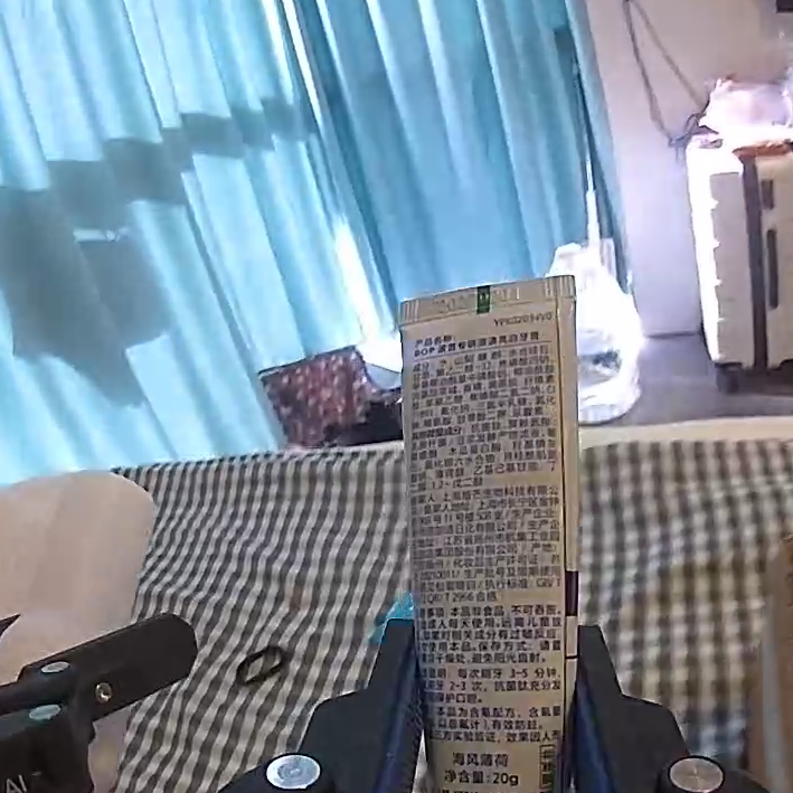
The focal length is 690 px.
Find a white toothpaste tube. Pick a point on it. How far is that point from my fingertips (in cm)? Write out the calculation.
Where the fingertips would meet: at (497, 655), depth ≈ 12.9 cm
White toothpaste tube: at (490, 397), depth ≈ 10.5 cm
Forward = object depth − fingertip depth = 10.5 − 12.9 = -2.4 cm
Right of the fingertips ≈ -0.1 cm
Down from the fingertips ≈ -4.7 cm
Straight-line distance = √(forward² + right² + down²) = √((-2.4)² + (-0.1)² + (-4.7)²) = 5.3 cm
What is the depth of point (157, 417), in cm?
130.3
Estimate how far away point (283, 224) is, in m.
1.919
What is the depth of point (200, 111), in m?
1.521
